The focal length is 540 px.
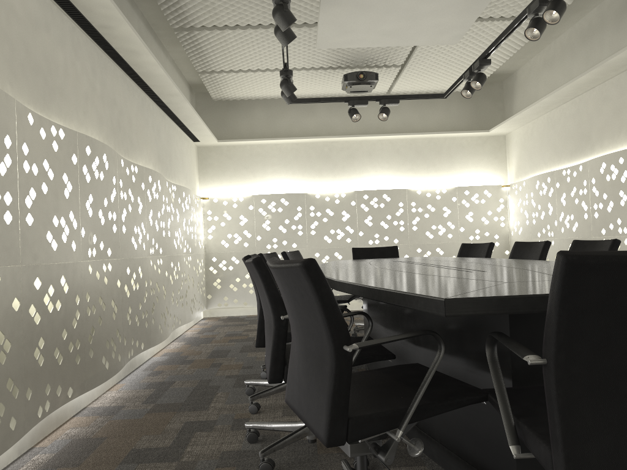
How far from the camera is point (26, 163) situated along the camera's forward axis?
7.58ft

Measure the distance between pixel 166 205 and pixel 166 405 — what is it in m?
2.12

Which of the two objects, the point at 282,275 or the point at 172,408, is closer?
the point at 282,275

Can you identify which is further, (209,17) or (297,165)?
(297,165)

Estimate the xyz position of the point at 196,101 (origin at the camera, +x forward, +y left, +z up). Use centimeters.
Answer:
(645, 139, 158)

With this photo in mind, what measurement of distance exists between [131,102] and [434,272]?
2695 millimetres

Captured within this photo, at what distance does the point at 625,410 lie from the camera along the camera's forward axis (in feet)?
3.30

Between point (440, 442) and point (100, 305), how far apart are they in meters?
1.95

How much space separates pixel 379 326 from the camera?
258 centimetres

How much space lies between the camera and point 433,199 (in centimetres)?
638

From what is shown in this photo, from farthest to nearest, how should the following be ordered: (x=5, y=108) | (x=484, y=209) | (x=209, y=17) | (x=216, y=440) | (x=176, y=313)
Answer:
(x=484, y=209) → (x=176, y=313) → (x=209, y=17) → (x=216, y=440) → (x=5, y=108)

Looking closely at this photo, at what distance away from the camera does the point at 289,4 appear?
9.08ft

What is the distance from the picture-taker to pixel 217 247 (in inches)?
247

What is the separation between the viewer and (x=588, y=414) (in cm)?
101

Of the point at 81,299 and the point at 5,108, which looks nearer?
the point at 5,108

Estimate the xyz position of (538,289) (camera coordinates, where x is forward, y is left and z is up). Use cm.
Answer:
(131, -54, -13)

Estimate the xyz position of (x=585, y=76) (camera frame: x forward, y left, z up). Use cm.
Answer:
(425, -213, 124)

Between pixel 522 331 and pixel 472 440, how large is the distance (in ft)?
1.39

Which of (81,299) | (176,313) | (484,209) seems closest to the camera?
(81,299)

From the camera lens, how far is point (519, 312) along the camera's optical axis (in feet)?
3.91

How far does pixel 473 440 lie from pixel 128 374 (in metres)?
2.53

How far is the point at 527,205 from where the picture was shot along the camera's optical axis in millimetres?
5858

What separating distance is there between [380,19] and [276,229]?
11.0 feet
